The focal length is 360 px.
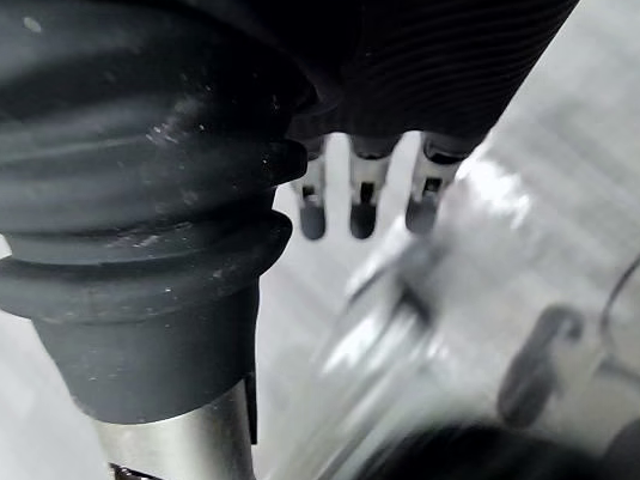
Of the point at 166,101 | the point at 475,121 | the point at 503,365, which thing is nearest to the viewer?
the point at 166,101

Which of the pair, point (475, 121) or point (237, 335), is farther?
point (475, 121)

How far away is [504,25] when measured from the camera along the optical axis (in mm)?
73

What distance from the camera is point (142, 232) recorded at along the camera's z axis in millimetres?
54

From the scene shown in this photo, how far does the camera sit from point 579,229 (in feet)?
1.83

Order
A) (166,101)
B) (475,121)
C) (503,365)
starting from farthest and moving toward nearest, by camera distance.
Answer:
(503,365)
(475,121)
(166,101)

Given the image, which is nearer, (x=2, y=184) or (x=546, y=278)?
(x=2, y=184)

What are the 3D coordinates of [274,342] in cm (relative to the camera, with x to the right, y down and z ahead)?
(-7.3, 16.7, 56.8)

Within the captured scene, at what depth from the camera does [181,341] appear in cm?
6.2

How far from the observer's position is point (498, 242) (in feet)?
1.84

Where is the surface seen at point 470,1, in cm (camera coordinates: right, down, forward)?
(2.6, -4.1, 6.7)

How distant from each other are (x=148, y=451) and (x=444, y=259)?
54.4cm

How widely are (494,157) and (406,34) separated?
1.901 ft

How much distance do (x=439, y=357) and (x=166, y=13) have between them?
574 mm

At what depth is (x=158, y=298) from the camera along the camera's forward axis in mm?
54

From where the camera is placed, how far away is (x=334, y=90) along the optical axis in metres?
0.07

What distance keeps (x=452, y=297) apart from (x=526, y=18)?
1.712ft

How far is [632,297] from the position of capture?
1.757ft

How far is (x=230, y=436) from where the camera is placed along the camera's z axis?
0.247 feet

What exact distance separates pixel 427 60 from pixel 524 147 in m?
0.59

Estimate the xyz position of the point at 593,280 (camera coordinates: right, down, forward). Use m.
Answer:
(0.415, 0.063, 0.544)

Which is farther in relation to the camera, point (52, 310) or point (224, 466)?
point (224, 466)
